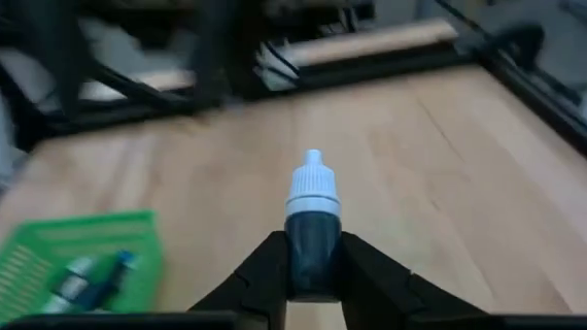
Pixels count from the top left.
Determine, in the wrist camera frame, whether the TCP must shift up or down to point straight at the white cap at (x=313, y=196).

up

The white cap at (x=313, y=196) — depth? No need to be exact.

10 cm

